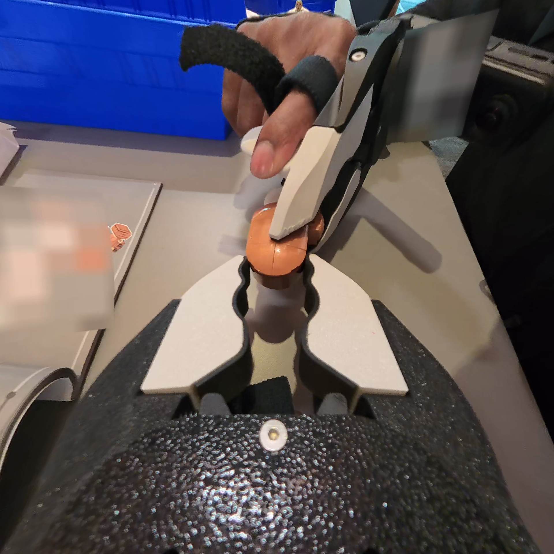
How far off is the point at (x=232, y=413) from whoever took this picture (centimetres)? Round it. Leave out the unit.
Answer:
15
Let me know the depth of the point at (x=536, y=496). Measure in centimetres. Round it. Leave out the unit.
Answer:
14
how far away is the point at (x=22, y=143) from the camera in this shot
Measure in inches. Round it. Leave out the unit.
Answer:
10
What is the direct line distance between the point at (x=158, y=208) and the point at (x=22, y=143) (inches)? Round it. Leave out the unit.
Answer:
7
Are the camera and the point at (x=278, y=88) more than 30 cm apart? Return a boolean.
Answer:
False
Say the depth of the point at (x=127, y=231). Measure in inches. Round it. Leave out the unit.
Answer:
8
